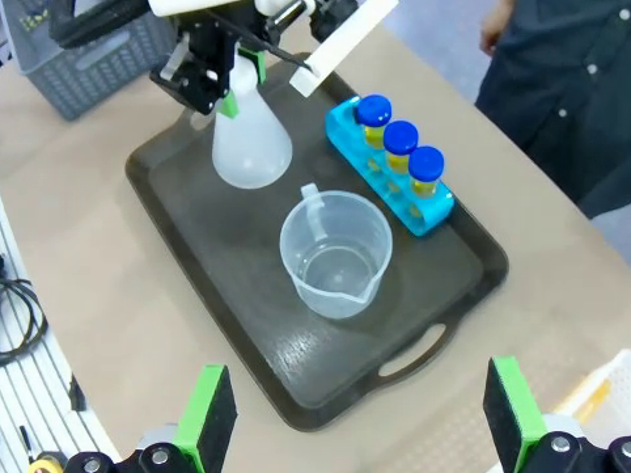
Going by depth from the camera, is the point at (x=237, y=96) the nearer one relative to the point at (x=375, y=455)? Yes or no? Answer: Yes.
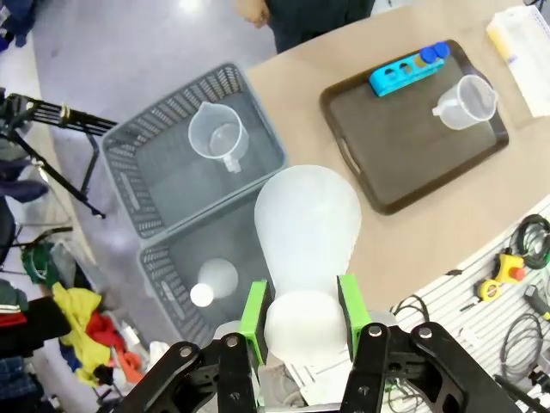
Going by depth from the camera, is the conical flask near (x=307, y=224) the nearer one relative to the point at (x=448, y=249)? Yes or no? Answer: Yes.
